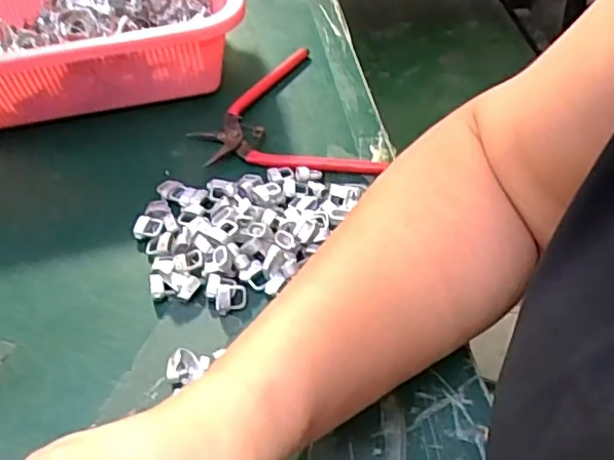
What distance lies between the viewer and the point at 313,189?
1.283 ft

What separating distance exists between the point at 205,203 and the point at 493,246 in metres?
0.18

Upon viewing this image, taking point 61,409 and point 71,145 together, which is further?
point 71,145

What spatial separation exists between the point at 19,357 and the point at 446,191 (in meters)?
0.24

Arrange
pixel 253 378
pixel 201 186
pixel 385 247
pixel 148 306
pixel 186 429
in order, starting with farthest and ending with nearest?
1. pixel 201 186
2. pixel 148 306
3. pixel 385 247
4. pixel 253 378
5. pixel 186 429

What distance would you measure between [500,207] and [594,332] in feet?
0.41

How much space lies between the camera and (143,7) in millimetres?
460

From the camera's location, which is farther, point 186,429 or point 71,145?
point 71,145

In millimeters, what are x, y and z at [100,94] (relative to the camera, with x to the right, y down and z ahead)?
(-146, -95, 441)

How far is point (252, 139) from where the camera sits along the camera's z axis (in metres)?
0.43

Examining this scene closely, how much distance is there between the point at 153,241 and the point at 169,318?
0.181 ft

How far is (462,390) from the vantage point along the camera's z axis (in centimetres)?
30.7

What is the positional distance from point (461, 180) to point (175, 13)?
281mm

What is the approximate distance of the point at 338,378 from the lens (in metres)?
0.25

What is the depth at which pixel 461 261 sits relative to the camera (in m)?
0.28

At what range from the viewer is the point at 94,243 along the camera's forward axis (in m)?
0.39

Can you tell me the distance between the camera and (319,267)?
0.909ft

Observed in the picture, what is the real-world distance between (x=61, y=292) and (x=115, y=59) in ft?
0.51

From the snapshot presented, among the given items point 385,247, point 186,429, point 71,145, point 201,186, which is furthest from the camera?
point 71,145

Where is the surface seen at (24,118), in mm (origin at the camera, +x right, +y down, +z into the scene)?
(-202, -80, 448)

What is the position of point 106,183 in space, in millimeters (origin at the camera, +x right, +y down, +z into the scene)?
(-135, -31, 423)

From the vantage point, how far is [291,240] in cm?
35.8

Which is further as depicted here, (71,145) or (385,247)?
(71,145)
